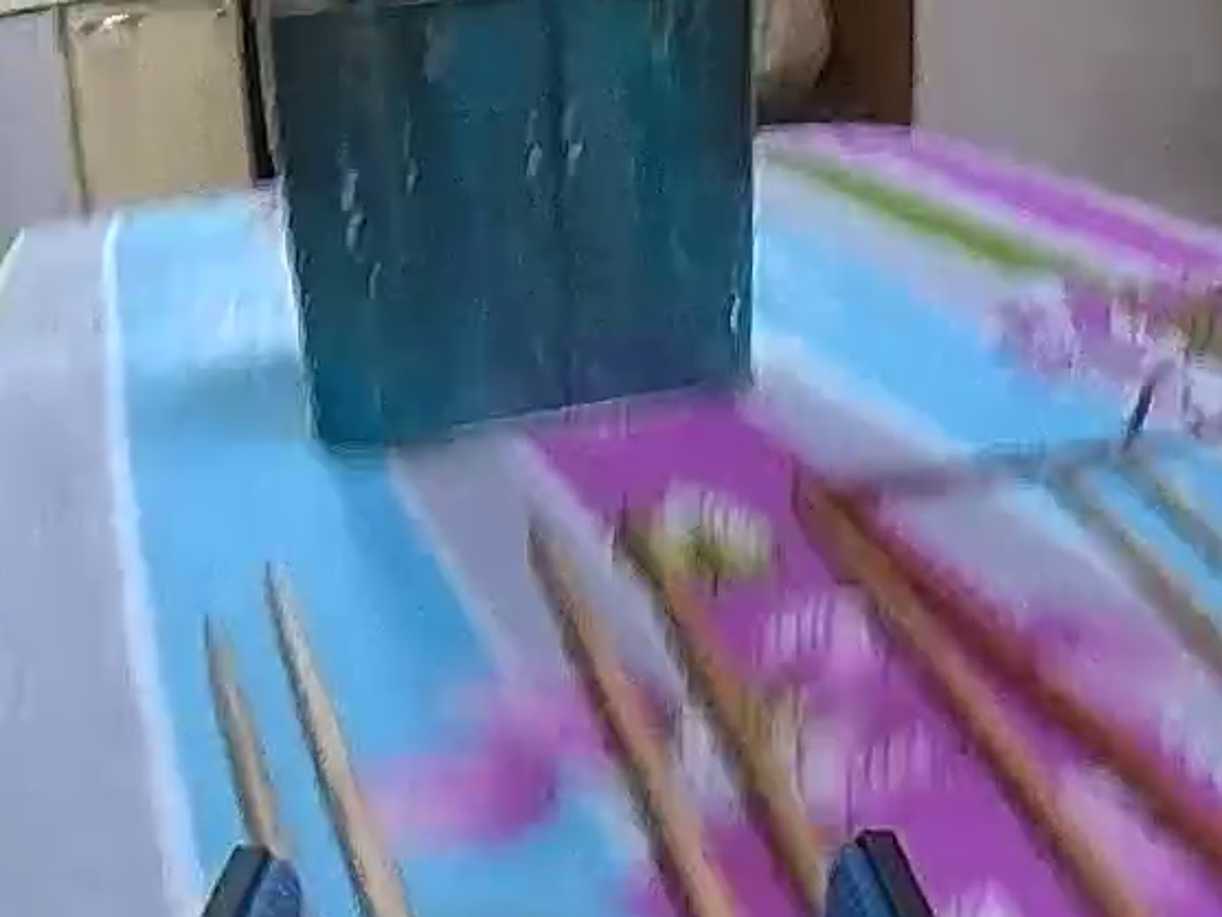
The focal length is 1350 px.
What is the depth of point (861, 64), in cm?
150.6
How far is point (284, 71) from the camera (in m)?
0.355
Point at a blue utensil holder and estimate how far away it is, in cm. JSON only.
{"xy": [523, 205], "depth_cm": 37.2}
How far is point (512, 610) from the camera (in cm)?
31.8
